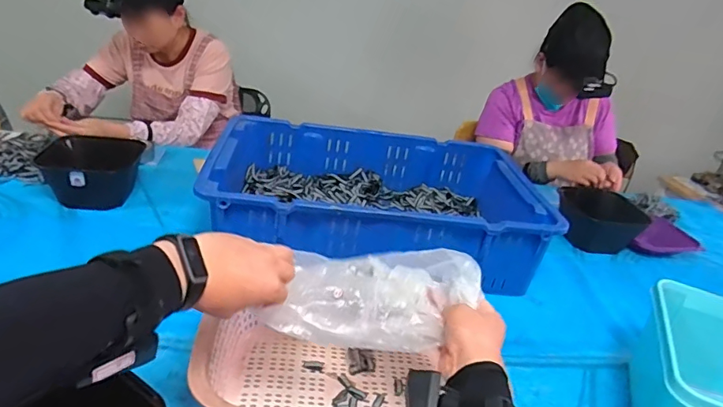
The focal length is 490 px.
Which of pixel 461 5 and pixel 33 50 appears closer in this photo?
pixel 33 50

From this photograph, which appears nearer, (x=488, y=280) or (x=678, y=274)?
(x=488, y=280)

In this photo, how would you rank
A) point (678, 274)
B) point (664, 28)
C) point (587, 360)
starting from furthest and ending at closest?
point (664, 28) → point (678, 274) → point (587, 360)

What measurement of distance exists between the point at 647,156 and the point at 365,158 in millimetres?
1429

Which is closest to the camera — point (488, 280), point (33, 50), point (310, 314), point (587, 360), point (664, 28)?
point (310, 314)

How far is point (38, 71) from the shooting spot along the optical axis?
1833 millimetres

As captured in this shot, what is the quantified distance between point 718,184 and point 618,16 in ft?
4.229

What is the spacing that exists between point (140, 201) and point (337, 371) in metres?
0.645

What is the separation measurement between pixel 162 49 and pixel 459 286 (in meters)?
1.242

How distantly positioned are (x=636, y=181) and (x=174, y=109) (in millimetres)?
1841

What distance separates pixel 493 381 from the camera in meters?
0.466

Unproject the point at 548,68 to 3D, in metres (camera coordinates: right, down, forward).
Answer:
(0.565, -0.408, 1.475)

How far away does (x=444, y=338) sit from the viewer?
21.65 inches

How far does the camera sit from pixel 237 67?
240.4 centimetres

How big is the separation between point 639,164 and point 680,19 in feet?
2.749

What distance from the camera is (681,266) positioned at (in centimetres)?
112.8

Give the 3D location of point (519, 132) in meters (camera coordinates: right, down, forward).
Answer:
(0.506, -0.226, 1.563)

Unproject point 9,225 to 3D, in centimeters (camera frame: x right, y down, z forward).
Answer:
(-67.6, 4.3, 93.8)

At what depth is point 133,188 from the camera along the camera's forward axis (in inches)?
43.59

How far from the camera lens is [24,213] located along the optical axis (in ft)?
3.195

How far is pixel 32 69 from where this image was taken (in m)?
1.821

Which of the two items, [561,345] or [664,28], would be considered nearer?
[561,345]

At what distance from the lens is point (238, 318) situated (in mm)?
712
